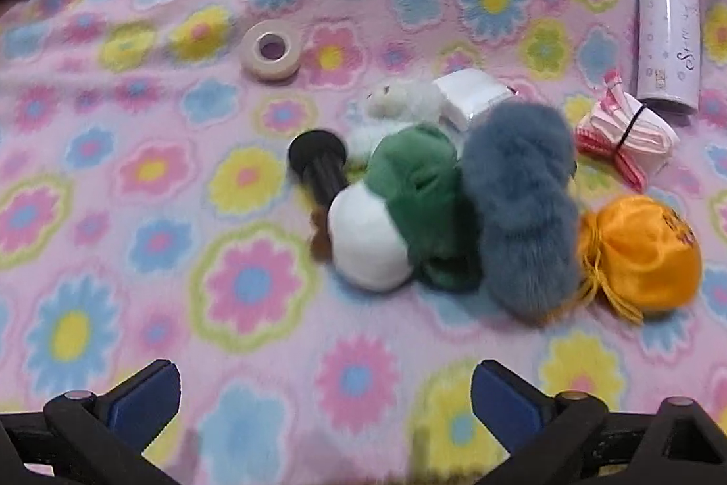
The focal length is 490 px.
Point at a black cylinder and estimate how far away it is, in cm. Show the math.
Location: (322, 166)
Endpoints: (300, 183), (345, 148)
Size in pixels = √((345 - 300)² + (183 - 148)²) = 57 px
Actual size ≈ 3.6 cm
Depth = focal length · actual size / size in pixels = 490 · 3.6 / 57 = 30.9 cm
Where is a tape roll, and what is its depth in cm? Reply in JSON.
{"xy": [272, 51], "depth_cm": 38.8}
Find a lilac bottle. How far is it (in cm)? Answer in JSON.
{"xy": [667, 27], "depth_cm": 33.0}
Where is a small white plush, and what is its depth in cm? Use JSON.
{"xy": [397, 106], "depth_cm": 31.0}
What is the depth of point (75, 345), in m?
0.24
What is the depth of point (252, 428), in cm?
21.6
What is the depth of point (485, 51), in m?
0.39
